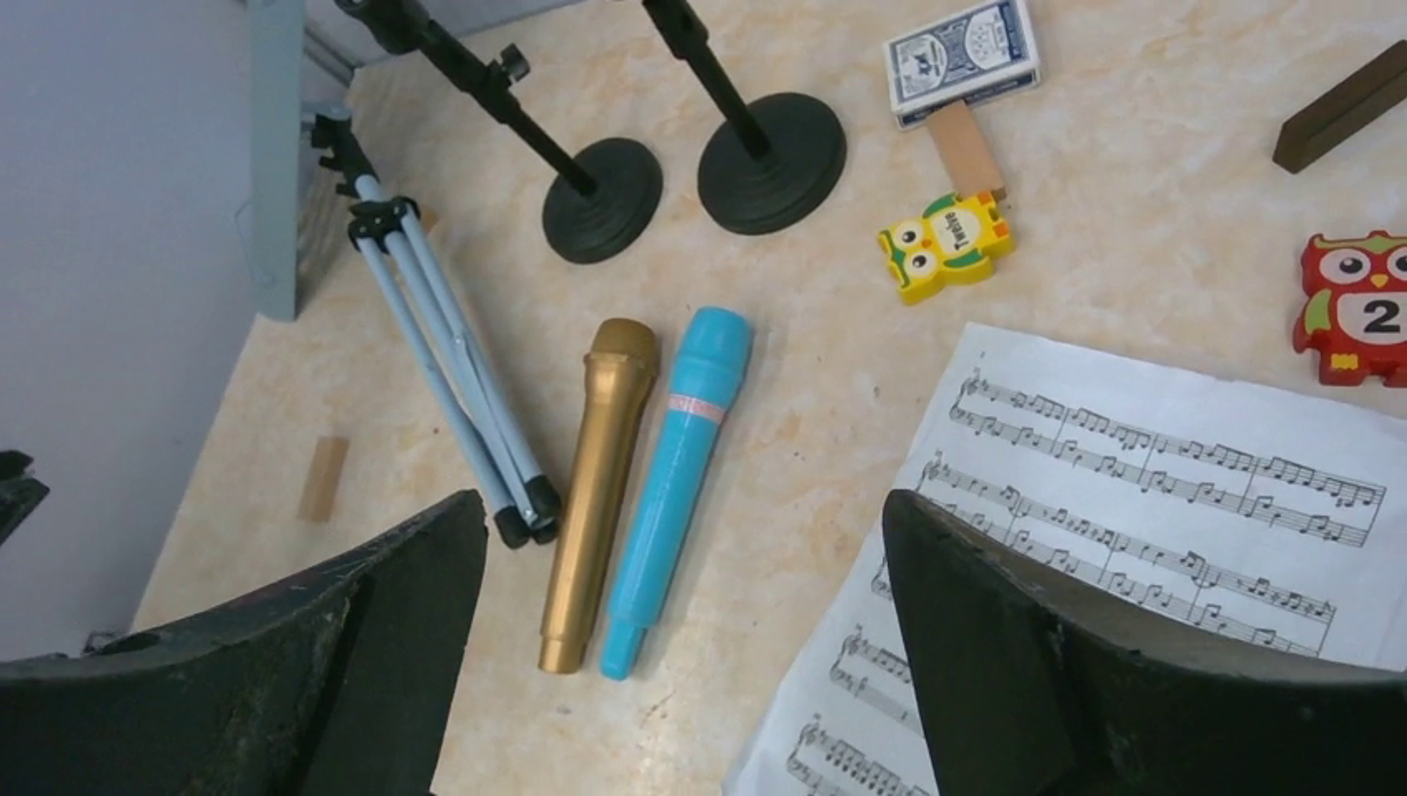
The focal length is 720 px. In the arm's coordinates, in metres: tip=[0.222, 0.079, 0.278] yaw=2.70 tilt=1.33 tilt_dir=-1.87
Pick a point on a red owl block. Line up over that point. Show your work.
Red owl block: pixel (1351, 322)
Spot straight below the gripper: (939, 634)
Offset right in the picture ~ 0.199 m
Offset up in the picture ~ 0.120 m
Picture right, in the arm's axes = (cos(yaw), sin(yaw)) = (cos(2.70), sin(2.70)) = (-0.904, 0.427)
Picture up, in the arm's axes = (-sin(yaw), cos(yaw)) = (-0.427, -0.904)
Move = offset right * picture right + offset up * picture up = 0.199 * (-0.904, 0.427) + 0.120 * (-0.427, -0.904) = (-0.231, -0.024) m
Goal = tip + move = (0.222, 0.079) + (-0.231, -0.024) = (-0.009, 0.055) m
Length of the move = sqrt((-0.231)**2 + (-0.024)**2) = 0.232 m
Already lined up (within 0.02 m)? 0.232 >= 0.02, so no
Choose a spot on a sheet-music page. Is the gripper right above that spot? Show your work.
Sheet-music page: pixel (1203, 490)
Spot straight below the gripper: (939, 634)
Offset right in the picture ~ 0.129 m
Offset up in the picture ~ 0.055 m
Picture right, in the arm's axes = (cos(yaw), sin(yaw)) = (cos(2.70), sin(2.70)) = (-0.904, 0.427)
Picture up, in the arm's axes = (-sin(yaw), cos(yaw)) = (-0.427, -0.904)
Move = offset right * picture right + offset up * picture up = 0.129 * (-0.904, 0.427) + 0.055 * (-0.427, -0.904) = (-0.140, 0.005) m
Goal = tip + move = (0.222, 0.079) + (-0.140, 0.005) = (0.082, 0.084) m
Length of the move = sqrt((-0.140)**2 + 0.005**2) = 0.140 m
Lined up (within 0.02 m)? 0.140 >= 0.02, so no
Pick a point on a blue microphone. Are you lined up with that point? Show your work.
Blue microphone: pixel (710, 360)
Spot straight below the gripper: (939, 634)
Offset right in the picture ~ -0.109 m
Offset up in the picture ~ 0.162 m
Picture right, in the arm's axes = (cos(yaw), sin(yaw)) = (cos(2.70), sin(2.70)) = (-0.904, 0.427)
Picture up, in the arm's axes = (-sin(yaw), cos(yaw)) = (-0.427, -0.904)
Move = offset right * picture right + offset up * picture up = -0.109 * (-0.904, 0.427) + 0.162 * (-0.427, -0.904) = (0.029, -0.193) m
Goal = tip + move = (0.222, 0.079) + (0.029, -0.193) = (0.251, -0.114) m
Length of the move = sqrt(0.029**2 + (-0.193)**2) = 0.195 m
Lined up (within 0.02 m)? 0.195 >= 0.02, so no
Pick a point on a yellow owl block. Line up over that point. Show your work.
Yellow owl block: pixel (939, 247)
Spot straight below the gripper: (939, 634)
Offset right in the picture ~ 0.032 m
Offset up in the picture ~ 0.213 m
Picture right, in the arm's axes = (cos(yaw), sin(yaw)) = (cos(2.70), sin(2.70)) = (-0.904, 0.427)
Picture up, in the arm's axes = (-sin(yaw), cos(yaw)) = (-0.427, -0.904)
Move = offset right * picture right + offset up * picture up = 0.032 * (-0.904, 0.427) + 0.213 * (-0.427, -0.904) = (-0.120, -0.179) m
Goal = tip + move = (0.222, 0.079) + (-0.120, -0.179) = (0.102, -0.100) m
Length of the move = sqrt((-0.120)**2 + (-0.179)**2) = 0.216 m
Already lined up (within 0.02 m)? 0.216 >= 0.02, so no
